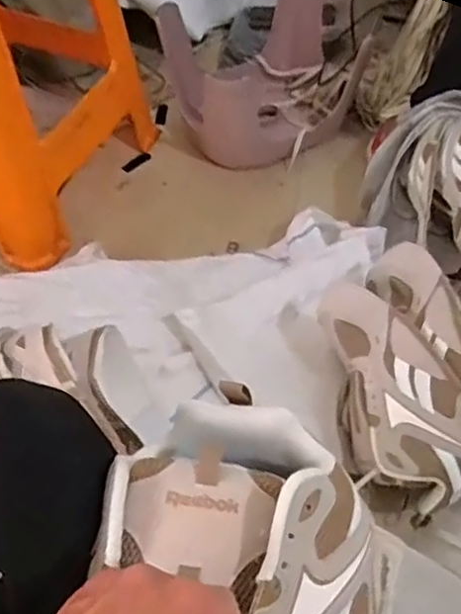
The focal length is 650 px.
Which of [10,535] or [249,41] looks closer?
[10,535]

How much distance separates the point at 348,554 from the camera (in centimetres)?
32.9

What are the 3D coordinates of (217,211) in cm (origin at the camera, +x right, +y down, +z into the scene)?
(-2.2, -15.5, 106.7)

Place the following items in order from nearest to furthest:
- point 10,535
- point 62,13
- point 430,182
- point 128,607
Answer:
1. point 128,607
2. point 10,535
3. point 430,182
4. point 62,13

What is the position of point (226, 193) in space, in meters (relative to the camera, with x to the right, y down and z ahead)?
(-0.007, -0.187, 1.088)

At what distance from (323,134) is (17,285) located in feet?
1.939

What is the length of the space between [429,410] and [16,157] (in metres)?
0.595

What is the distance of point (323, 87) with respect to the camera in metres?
1.124

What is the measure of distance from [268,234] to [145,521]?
0.761m

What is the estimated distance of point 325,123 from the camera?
110.4 centimetres

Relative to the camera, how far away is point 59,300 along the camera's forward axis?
2.588 feet

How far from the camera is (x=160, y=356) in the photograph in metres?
0.770

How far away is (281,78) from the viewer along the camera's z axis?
119.0cm

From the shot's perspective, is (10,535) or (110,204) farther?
(110,204)

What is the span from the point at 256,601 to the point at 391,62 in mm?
994

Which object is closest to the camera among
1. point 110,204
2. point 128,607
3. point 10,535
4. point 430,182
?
point 128,607

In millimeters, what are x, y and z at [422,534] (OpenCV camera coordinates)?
(218, 258, 718)

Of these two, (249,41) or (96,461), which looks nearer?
(96,461)

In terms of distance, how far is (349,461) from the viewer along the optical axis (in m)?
0.727

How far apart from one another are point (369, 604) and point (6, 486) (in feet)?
0.659

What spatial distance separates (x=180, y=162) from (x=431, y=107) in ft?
1.337

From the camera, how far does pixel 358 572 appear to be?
334mm

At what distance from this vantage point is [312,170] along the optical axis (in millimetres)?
1107
